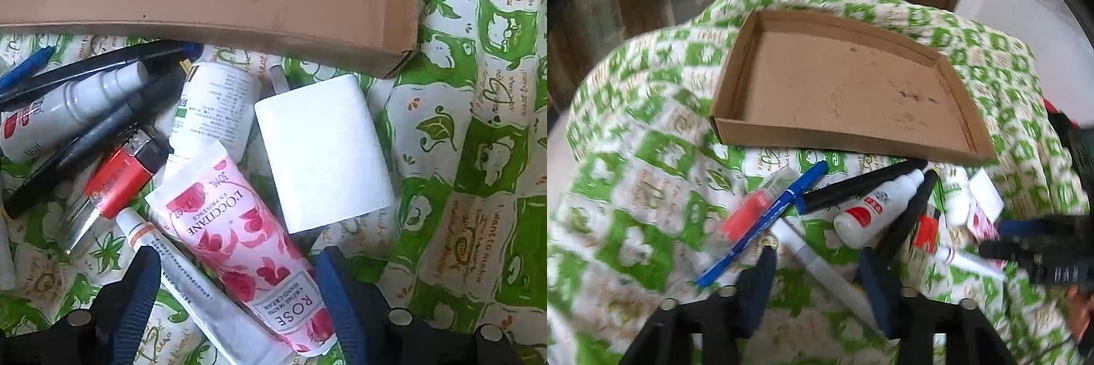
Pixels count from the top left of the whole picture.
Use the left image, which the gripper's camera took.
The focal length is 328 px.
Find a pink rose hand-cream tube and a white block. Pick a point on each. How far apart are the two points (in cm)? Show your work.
Pink rose hand-cream tube: at (239, 234), depth ~ 12.5 cm
White block: at (325, 149), depth ~ 12.6 cm
Offset across the image ~ 4.7 cm
Depth offset = 12.6 - 12.5 = 0.1 cm
Straight-line distance = sqrt(offset across the image**2 + depth offset**2) = sqrt(4.7**2 + 0.1**2) = 4.7 cm
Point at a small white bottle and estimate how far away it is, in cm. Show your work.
Position in the image: (213, 112)
Edges: (174, 117), (248, 134)
Size in pixels = sqrt((248 - 174)**2 + (134 - 117)**2) = 76 px
Actual size ~ 3.2 cm
Distance from the camera = focal length * actual size / size in pixels = 328 * 3.2 / 76 = 13.8 cm
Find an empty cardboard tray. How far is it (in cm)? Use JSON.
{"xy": [186, 32], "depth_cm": 13.6}
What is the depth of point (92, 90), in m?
0.152
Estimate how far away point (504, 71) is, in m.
0.122
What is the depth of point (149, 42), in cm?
16.1
